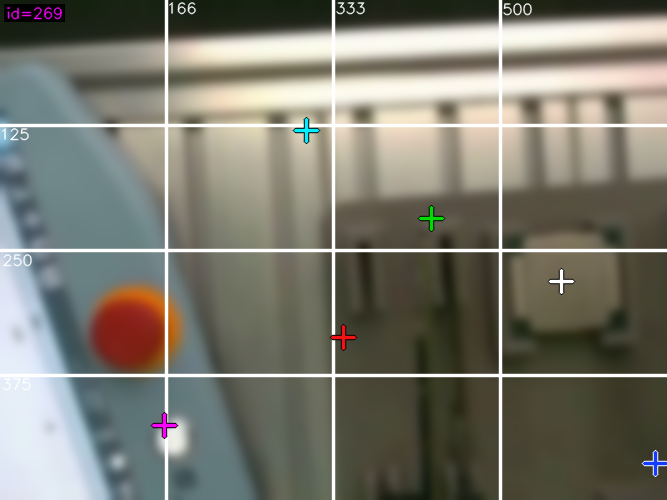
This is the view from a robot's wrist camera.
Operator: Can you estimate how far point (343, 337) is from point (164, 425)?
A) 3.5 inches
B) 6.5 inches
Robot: A
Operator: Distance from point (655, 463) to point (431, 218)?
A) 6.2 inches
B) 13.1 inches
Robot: A
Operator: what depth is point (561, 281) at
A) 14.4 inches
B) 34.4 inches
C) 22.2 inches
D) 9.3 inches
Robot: A
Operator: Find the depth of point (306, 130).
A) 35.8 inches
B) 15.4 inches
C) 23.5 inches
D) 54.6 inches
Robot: B
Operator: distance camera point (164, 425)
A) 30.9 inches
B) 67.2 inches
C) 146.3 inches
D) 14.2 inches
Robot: D
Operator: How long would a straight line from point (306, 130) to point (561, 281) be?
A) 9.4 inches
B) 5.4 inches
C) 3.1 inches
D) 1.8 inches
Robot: B
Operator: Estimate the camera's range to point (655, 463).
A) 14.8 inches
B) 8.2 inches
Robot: A
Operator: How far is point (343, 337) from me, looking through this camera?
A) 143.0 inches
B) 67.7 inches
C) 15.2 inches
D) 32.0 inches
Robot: C
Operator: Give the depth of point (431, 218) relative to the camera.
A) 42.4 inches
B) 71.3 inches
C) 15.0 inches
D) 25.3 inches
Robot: C
